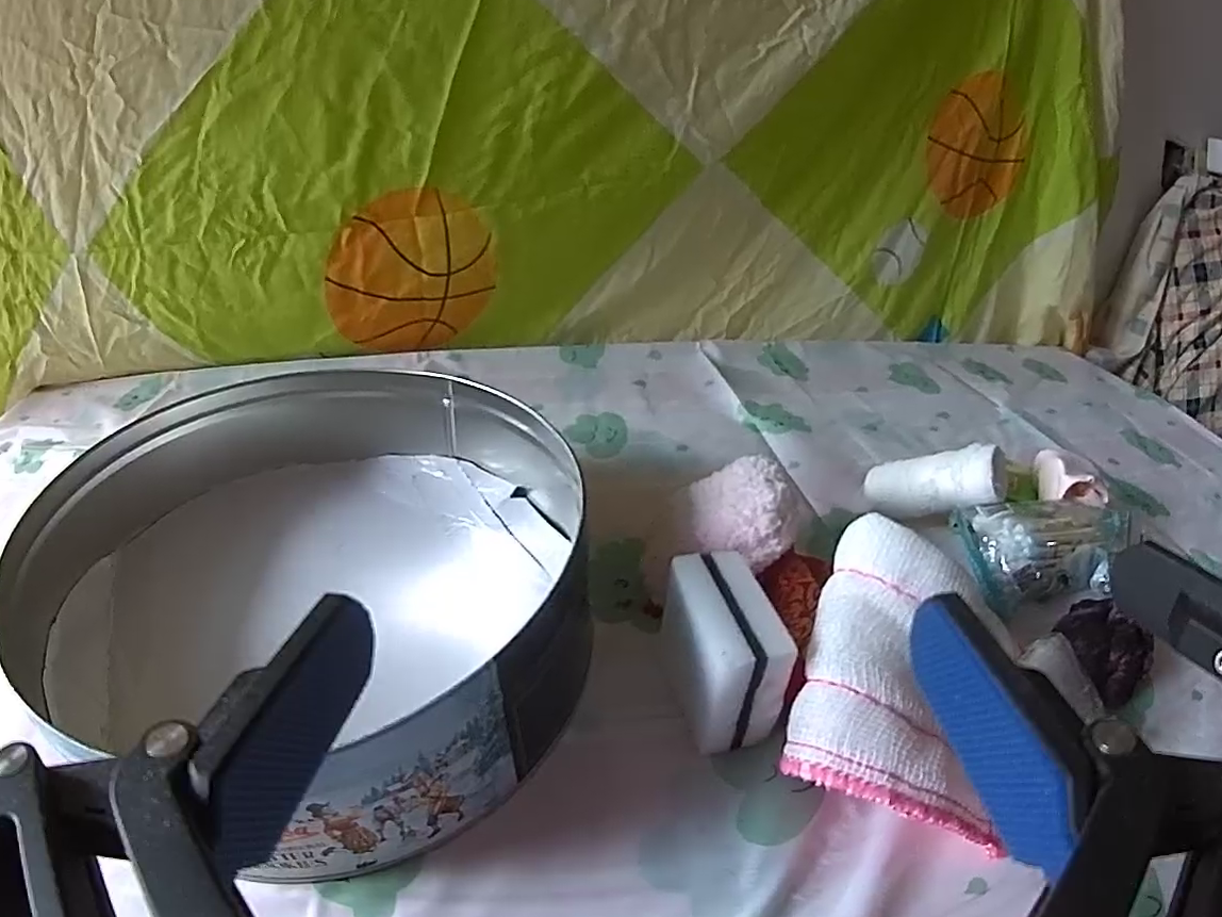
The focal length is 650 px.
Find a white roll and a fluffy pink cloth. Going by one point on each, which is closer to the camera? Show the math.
White roll: at (921, 486), depth ≈ 32.0 cm
Fluffy pink cloth: at (749, 510), depth ≈ 25.8 cm
Depths: 25.8 < 32.0
Answer: fluffy pink cloth
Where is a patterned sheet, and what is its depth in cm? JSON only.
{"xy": [660, 904], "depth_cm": 15.6}
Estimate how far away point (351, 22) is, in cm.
38.6
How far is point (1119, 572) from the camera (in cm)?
11.6
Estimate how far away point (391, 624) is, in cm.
25.6
